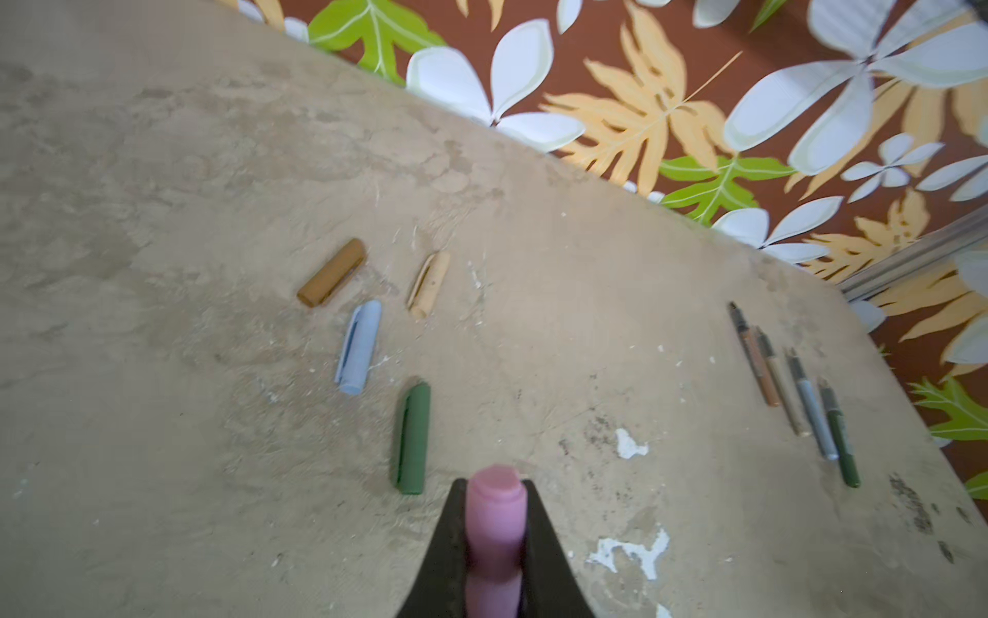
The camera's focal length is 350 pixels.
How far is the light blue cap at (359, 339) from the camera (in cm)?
20.8
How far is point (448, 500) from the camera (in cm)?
8.4
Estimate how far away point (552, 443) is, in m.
0.242
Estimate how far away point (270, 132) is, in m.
0.279
